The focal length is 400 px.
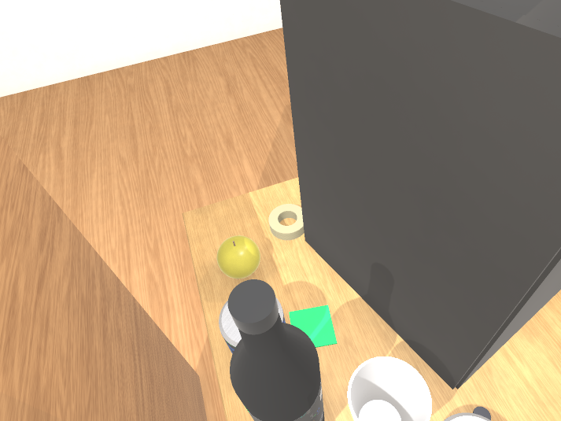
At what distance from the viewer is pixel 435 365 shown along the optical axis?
47.7 cm

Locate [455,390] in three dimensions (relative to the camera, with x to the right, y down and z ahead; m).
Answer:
(0.211, 0.218, 0.471)

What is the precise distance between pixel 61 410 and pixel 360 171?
433 mm

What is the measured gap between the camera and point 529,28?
196mm

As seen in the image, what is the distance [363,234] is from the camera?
460 millimetres

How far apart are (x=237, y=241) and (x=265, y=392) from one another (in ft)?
0.992

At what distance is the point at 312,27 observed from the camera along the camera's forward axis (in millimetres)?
340

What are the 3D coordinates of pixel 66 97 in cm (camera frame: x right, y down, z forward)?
(-131.0, -69.3, 245.4)

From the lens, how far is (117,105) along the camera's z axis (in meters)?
2.336

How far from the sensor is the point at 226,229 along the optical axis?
0.674m

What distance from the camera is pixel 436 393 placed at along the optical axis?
1.547 feet

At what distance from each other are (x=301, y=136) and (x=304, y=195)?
0.347 feet

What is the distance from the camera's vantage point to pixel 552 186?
22.8 cm

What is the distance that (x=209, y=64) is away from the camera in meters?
2.523

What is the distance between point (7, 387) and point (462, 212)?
443mm

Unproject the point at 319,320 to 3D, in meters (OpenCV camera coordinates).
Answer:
(0.055, 0.153, 0.546)
